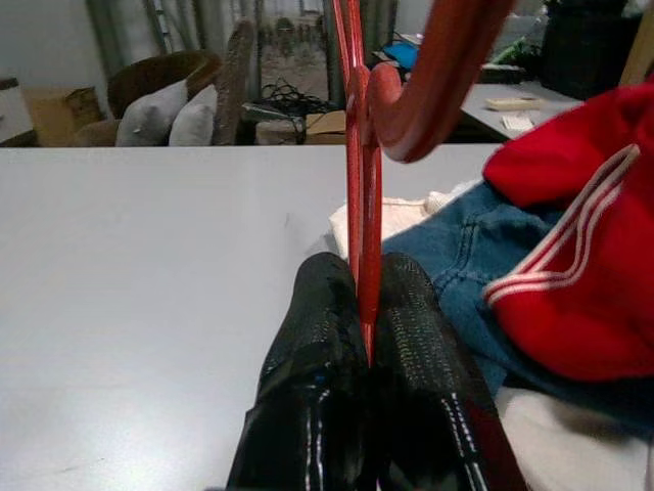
Of the pair the point at (153, 210) and the point at (167, 433), the one farther out is the point at (153, 210).
The distance of the point at (167, 433) from the point at (625, 237) is about 238 mm.
Of the point at (581, 152) and the point at (621, 257), the camera is closer to the point at (621, 257).
Of the point at (625, 237) and the point at (426, 241), the one farther from the camera is the point at (426, 241).
The point at (619, 329) sits 161 mm from the camera.
The straight-line distance between the point at (581, 152) and the point at (619, 329) is 198 mm.
